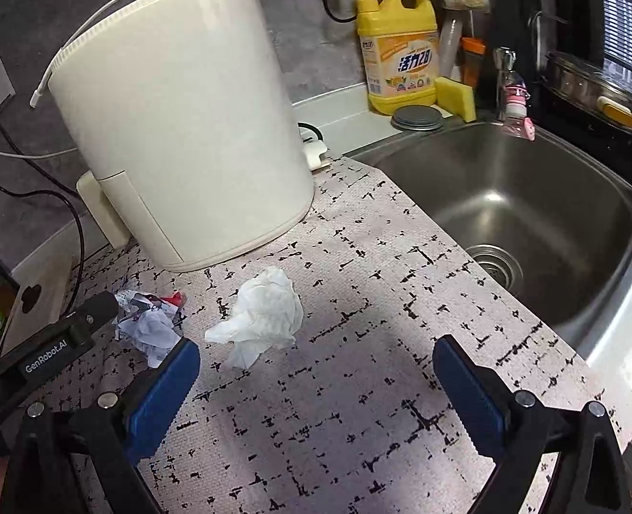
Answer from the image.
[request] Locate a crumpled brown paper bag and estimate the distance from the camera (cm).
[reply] not in the image
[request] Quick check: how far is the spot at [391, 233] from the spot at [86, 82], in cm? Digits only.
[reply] 28.5
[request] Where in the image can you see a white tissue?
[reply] [262, 314]
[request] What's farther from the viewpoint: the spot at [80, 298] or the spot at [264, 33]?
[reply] spot at [80, 298]
